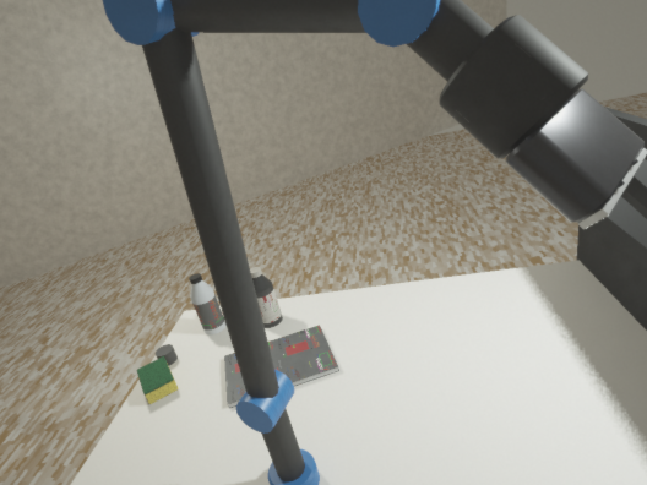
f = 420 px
1. How far does the sponge @ (157,380) sit from the surface at (151,338) in m?
1.553
2. How far does the bottle @ (266,299) sit from the surface at (555,359) in m?
0.604
3. How far does the surface at (569,210) sit from the surface at (316,434) in m?
0.583
4. How far does the surface at (148,316) sit from the surface at (440,236) in m?
1.883
5. which of the surface at (569,210) and the sponge @ (157,380) does the camera see from farther away
sponge @ (157,380)
6. Estimate the distance between the camera and the surface at (555,359). Give it in m.
0.756
7. Compute the depth of the bottle @ (266,299) in camera coordinates. Give it in m.
0.993
